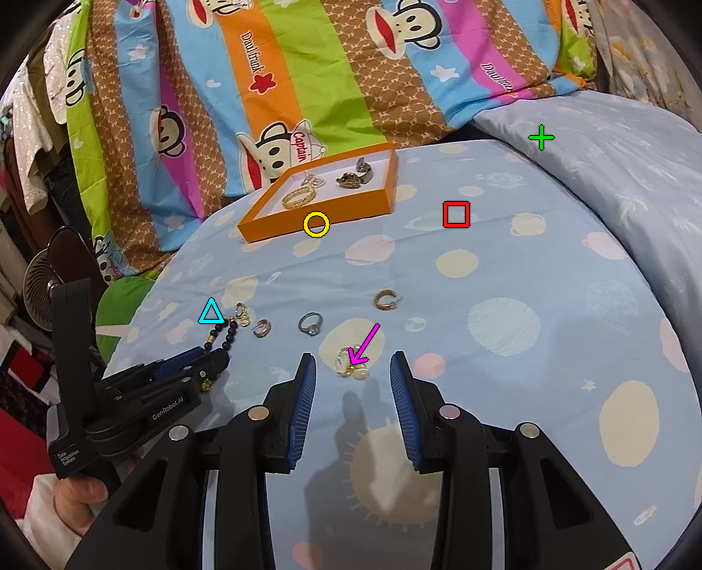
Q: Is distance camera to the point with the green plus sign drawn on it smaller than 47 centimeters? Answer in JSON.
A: {"value": true}
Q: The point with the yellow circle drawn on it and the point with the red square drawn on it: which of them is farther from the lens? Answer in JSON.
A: {"value": "point with the yellow circle drawn on it"}
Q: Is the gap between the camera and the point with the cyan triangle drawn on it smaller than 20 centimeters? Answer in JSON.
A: {"value": false}
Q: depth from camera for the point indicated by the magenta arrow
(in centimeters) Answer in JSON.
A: {"value_cm": 17.6}
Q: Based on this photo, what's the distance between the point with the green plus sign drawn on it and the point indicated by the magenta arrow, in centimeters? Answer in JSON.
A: {"value_cm": 38.4}
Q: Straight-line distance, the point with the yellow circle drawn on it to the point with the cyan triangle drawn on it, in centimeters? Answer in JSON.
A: {"value_cm": 16.0}
